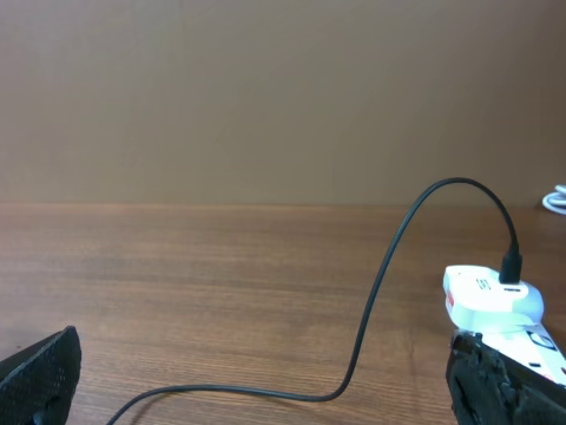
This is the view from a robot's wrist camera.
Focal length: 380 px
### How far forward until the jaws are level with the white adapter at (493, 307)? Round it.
around 17 centimetres

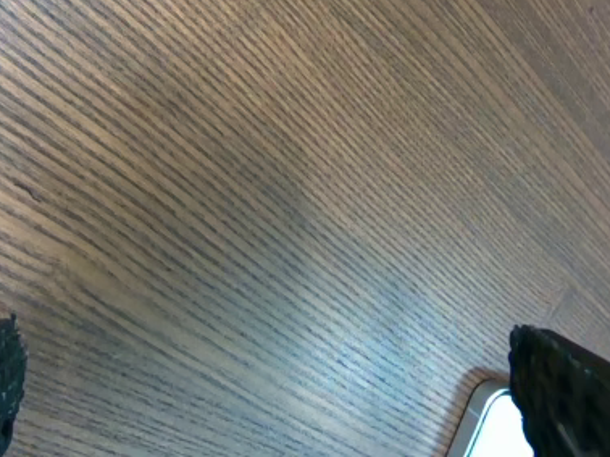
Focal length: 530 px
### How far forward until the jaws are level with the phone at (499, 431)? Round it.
around 6 centimetres

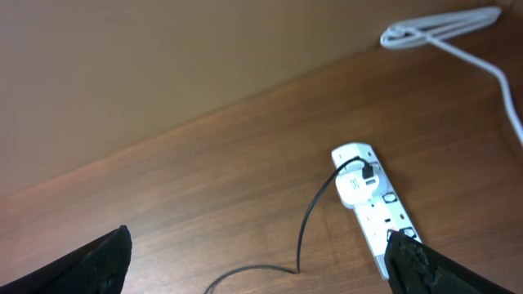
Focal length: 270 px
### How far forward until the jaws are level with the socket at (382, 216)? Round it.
around 23 centimetres

